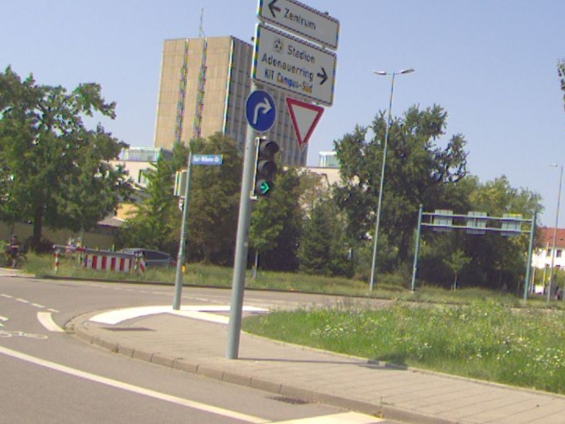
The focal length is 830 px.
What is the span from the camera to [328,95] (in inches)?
520

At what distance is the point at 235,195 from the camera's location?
2745 inches

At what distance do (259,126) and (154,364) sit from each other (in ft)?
11.9

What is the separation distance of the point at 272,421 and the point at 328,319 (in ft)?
28.6

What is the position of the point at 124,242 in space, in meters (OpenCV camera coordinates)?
(-13.56, 2.77, 75.38)

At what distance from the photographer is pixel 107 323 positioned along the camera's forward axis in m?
16.4

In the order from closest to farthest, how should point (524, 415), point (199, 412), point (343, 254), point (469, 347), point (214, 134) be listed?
point (199, 412)
point (524, 415)
point (469, 347)
point (214, 134)
point (343, 254)

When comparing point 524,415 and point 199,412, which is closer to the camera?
point 199,412

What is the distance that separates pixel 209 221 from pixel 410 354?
56896mm

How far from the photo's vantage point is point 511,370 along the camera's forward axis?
1177cm

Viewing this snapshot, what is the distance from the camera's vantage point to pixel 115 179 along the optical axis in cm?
6131

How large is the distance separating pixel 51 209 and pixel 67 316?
38.0 meters

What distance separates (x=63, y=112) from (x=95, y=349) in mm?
48156

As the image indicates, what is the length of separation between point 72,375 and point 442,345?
20.5 ft

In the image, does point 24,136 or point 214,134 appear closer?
point 24,136

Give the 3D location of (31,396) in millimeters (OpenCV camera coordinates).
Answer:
(-2445, 1769, 8499)

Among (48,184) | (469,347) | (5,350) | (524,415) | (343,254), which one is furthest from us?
(343,254)

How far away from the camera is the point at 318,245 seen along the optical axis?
7912 centimetres

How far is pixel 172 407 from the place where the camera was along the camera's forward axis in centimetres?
859

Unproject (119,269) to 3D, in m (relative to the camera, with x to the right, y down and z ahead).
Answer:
(-6.21, 2.19, 33.31)

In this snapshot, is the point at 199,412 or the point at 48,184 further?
the point at 48,184

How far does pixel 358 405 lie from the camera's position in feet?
32.0

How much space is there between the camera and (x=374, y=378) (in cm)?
1153
